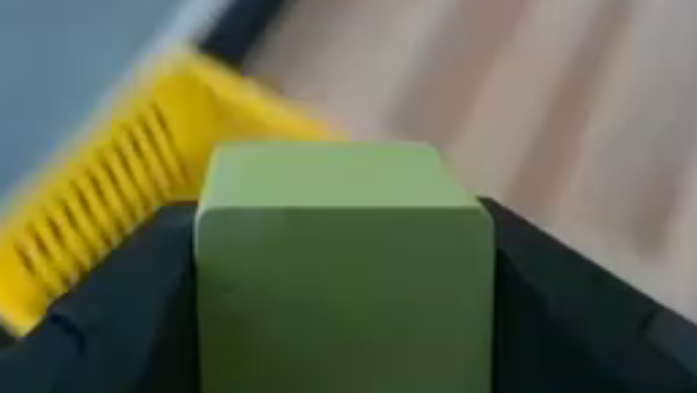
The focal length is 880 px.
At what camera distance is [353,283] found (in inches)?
3.50

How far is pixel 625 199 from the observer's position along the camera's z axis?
13.83 inches

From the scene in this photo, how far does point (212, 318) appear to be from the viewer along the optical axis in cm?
8.9

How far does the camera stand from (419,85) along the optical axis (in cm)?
38.3

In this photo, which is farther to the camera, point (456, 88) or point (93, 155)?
point (456, 88)

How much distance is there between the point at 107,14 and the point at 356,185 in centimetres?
163.9

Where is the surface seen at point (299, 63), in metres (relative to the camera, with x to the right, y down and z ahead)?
(-0.022, -0.060, 0.392)

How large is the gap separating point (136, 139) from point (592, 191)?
17.6 centimetres

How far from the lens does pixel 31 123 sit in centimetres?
148.4

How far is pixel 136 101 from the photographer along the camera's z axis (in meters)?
0.314

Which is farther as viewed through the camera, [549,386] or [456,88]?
[456,88]

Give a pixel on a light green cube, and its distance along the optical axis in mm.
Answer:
(343, 310), 90 mm

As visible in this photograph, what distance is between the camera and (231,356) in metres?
0.090

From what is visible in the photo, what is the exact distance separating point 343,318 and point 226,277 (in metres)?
0.012

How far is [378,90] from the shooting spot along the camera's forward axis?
1.257ft

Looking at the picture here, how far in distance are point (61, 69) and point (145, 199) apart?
1326mm

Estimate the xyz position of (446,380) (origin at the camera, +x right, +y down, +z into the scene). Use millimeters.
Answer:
(9, 18, 92)
